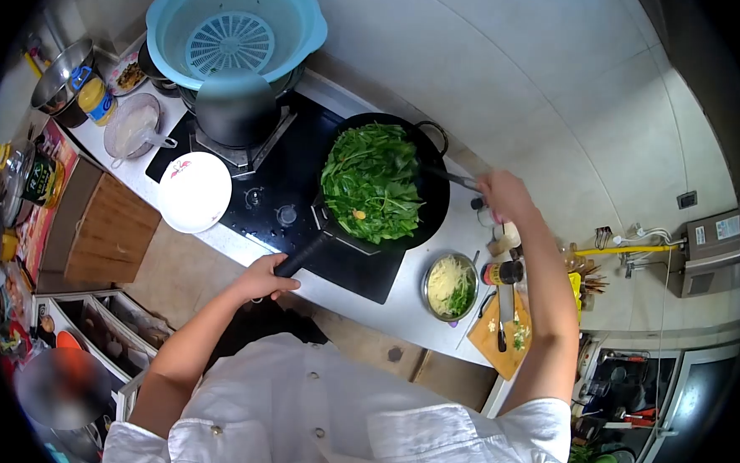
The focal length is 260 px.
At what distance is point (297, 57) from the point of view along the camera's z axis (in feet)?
1.187

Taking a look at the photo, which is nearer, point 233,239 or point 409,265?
point 233,239

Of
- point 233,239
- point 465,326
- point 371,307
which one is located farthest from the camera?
point 465,326

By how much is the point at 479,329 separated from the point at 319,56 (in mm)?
1011

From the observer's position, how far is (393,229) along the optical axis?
591 mm

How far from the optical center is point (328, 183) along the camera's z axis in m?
0.550

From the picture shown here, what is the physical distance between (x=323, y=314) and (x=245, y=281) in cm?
101.1

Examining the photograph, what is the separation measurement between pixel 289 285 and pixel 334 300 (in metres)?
0.258

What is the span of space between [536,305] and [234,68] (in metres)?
0.675

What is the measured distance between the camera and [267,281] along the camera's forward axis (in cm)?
38.4

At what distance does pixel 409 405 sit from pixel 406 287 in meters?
0.496

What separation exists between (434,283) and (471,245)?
251mm

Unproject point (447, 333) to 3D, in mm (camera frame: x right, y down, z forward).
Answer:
(248, 329, 752)

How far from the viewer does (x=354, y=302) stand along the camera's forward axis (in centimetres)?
66.0

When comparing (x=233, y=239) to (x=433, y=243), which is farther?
(x=433, y=243)

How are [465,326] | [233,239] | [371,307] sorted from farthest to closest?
[465,326] > [371,307] > [233,239]

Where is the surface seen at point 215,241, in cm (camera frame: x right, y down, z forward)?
(-37.5, 2.8, 54.5)

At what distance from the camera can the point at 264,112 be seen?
1.549 feet

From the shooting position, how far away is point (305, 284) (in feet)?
2.129

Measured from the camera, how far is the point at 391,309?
0.684 m

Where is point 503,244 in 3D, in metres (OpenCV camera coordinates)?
(0.473, 0.048, 0.825)

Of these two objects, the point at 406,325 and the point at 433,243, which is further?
the point at 433,243

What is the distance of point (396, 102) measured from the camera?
64.1 cm
